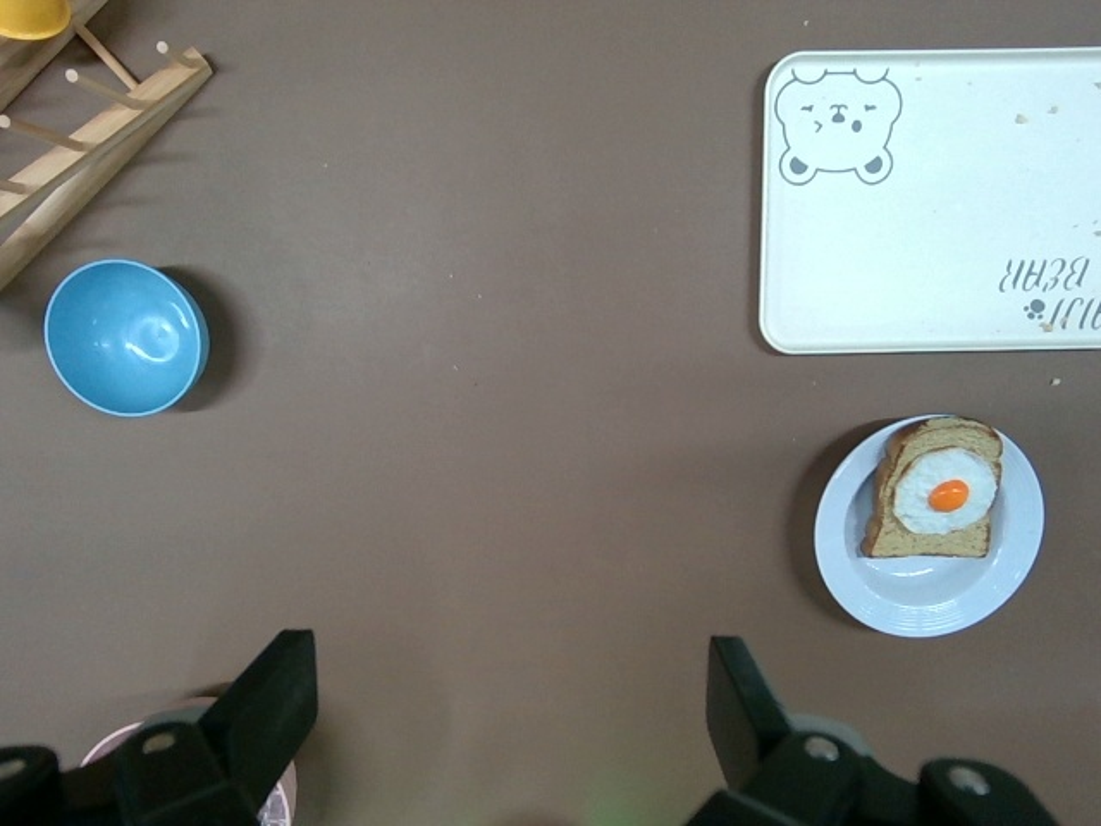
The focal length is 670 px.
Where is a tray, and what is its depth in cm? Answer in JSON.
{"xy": [931, 214], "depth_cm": 61.6}
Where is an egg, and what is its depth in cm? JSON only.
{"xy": [947, 491], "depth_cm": 60.5}
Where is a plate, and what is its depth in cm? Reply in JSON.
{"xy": [916, 594], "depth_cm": 65.2}
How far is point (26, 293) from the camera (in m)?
0.61
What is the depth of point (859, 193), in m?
0.61
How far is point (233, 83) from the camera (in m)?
0.59
